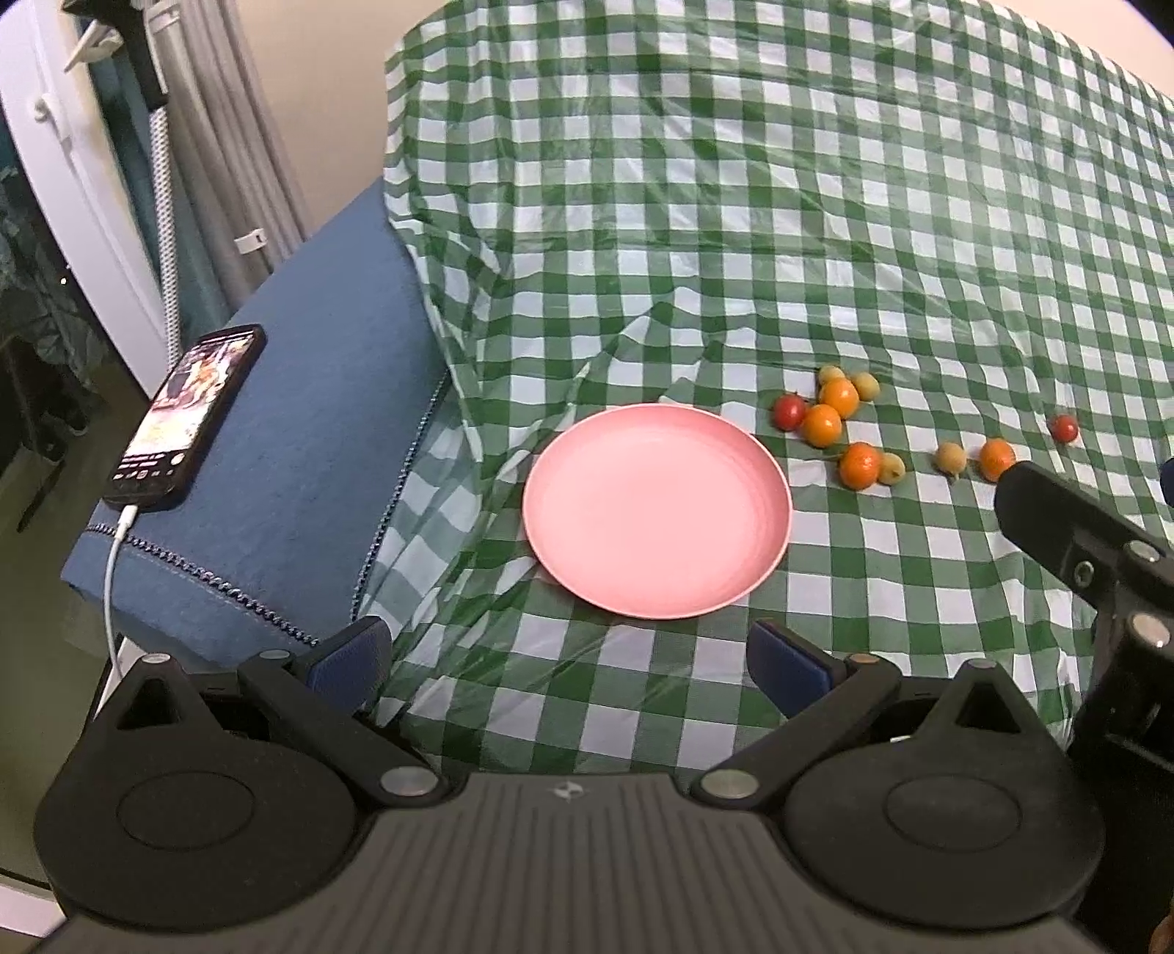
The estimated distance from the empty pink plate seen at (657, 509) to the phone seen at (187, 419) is 34.2 centimeters.
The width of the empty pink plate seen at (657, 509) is 19.9 centimeters.
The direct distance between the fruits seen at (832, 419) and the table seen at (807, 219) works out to 27.9 centimeters.
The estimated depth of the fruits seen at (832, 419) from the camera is 43.2 centimeters.
